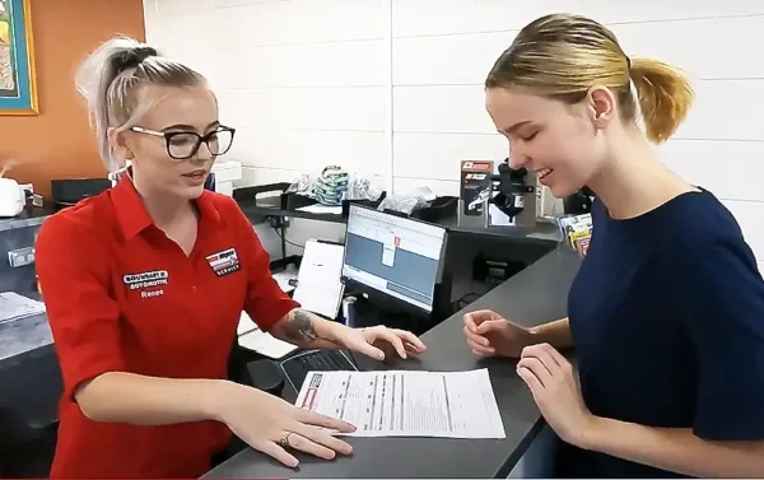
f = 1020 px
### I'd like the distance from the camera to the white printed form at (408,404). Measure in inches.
56

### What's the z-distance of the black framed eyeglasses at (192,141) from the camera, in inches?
61

